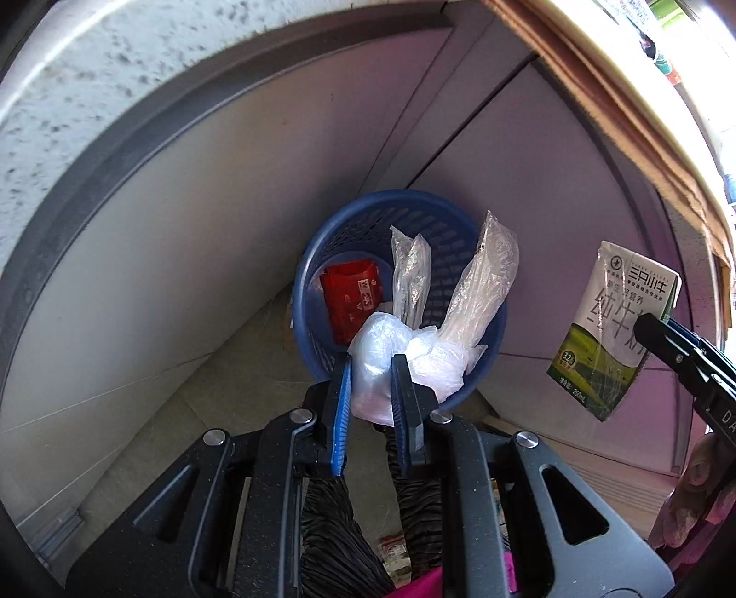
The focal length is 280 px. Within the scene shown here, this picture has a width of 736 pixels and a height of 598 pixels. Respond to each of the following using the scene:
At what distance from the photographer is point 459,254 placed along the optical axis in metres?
0.356

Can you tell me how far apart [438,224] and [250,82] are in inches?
11.20

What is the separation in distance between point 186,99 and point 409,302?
149 millimetres

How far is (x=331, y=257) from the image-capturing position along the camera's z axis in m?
0.465

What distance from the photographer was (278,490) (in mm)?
49

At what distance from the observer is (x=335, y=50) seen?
0.332ft

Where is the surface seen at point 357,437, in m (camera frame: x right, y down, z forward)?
(-0.033, 0.433, 0.780)

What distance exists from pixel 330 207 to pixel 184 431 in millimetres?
765

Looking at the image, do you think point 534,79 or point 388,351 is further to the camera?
point 534,79

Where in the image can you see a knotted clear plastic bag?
[437, 363]

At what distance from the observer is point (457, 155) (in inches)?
11.34

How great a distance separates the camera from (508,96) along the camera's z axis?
0.609 ft

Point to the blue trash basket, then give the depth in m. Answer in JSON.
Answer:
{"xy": [447, 222], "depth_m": 0.325}

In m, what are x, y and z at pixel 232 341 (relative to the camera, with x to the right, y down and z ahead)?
(-0.369, 0.131, 0.705)

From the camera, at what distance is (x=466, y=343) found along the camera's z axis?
0.487 ft

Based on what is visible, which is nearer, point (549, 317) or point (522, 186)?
point (522, 186)

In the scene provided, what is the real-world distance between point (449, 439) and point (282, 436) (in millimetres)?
45

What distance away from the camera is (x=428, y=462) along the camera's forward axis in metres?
0.065

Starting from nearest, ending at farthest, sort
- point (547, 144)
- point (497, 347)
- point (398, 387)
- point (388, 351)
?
1. point (398, 387)
2. point (388, 351)
3. point (547, 144)
4. point (497, 347)

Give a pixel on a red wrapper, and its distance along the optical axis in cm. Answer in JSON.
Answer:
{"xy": [352, 299], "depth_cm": 47.0}
